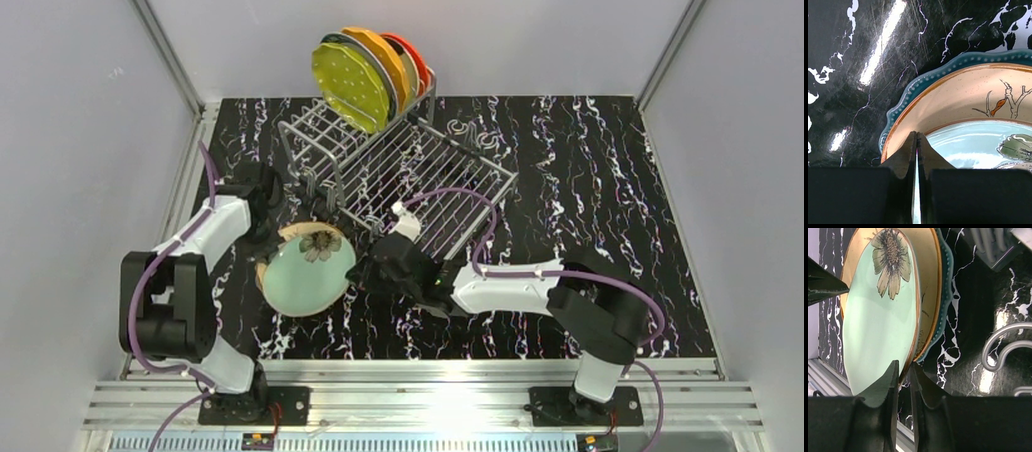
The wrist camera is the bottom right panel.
**Question:** Which is the far one, the spot at pixel <946, 385> or the spot at pixel <1031, 299>?
**Answer:** It would be the spot at pixel <946, 385>.

**Question:** How much is the distance from the spot at pixel <1031, 299> to the spot at pixel <1029, 287>? Give it in cm.
**Answer:** Roughly 1.1 cm.

**Question:** The spot at pixel <973, 271> is how far from the camera? Give it in cm.
**Answer:** Its depth is about 18.8 cm.

**Question:** Range to the spot at pixel <920, 263>? Give it in cm.
**Answer:** Looks like 18.1 cm.

**Question:** distance camera the spot at pixel <838, 367>
Give it in cm.
**Answer:** 40.5 cm, roughly.

**Question:** Checking: how far is the spot at pixel <1029, 287> from my camera right now? Give it in cm.
**Answer:** Its depth is about 15.9 cm.

